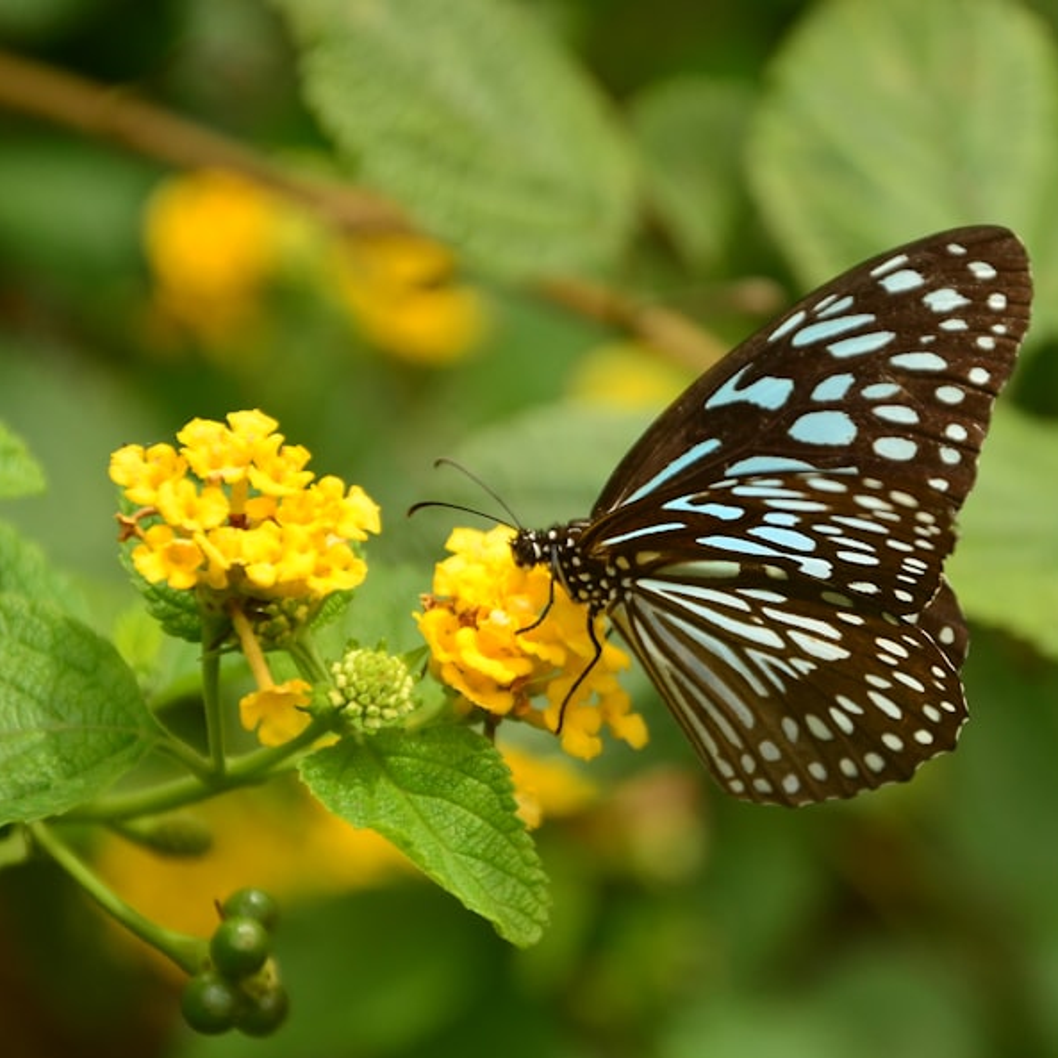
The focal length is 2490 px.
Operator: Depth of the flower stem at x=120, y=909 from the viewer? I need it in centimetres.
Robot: 21.1 centimeters
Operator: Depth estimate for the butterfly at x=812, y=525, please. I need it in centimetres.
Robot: 23.9 centimeters
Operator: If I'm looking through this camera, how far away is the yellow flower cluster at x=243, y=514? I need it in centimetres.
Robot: 21.0 centimeters
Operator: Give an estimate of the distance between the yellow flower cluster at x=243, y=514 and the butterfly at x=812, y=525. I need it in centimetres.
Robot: 5.8 centimeters
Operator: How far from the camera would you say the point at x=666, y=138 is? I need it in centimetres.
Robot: 34.3 centimeters
